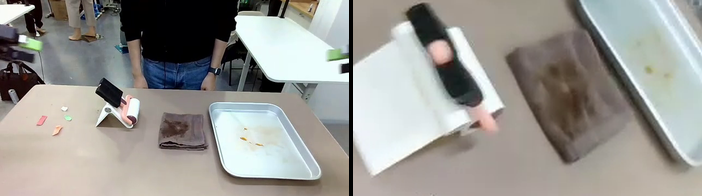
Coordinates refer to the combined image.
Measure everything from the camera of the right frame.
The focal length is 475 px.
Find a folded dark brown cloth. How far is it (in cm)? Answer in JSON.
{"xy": [568, 93], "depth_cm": 63.8}
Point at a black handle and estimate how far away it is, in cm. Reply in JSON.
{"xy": [449, 76], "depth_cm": 35.3}
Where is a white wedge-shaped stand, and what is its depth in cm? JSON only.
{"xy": [387, 115], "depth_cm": 42.5}
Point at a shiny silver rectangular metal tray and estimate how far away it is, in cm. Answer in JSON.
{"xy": [684, 110], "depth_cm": 82.3}
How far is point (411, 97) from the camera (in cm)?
42.4
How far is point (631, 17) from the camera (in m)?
0.870
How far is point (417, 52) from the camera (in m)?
0.413
